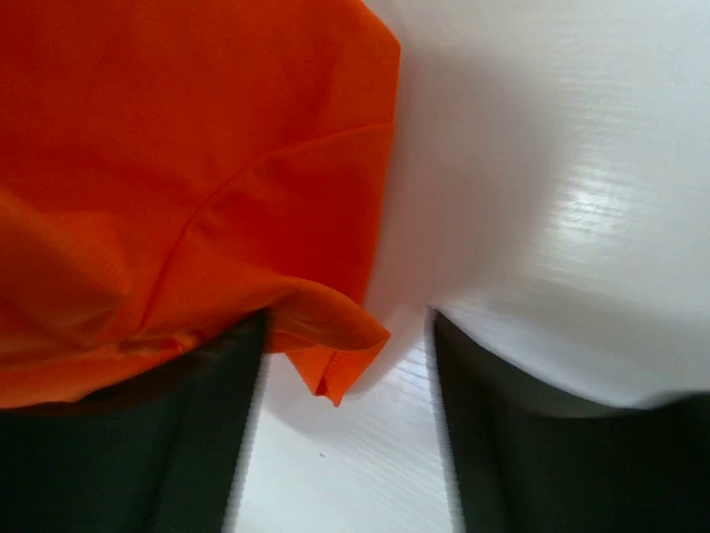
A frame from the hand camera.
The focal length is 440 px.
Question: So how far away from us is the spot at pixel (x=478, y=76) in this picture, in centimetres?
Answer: 16.9 cm

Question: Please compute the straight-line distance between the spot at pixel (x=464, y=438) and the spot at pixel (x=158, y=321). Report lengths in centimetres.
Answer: 9.3 cm

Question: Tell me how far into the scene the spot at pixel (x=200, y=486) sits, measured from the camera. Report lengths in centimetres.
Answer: 8.7 cm

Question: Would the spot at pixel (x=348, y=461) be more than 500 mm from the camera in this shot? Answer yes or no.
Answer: No

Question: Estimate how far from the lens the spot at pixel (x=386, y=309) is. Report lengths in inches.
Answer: 7.9 in

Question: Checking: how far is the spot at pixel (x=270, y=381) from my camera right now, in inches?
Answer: 9.9 in

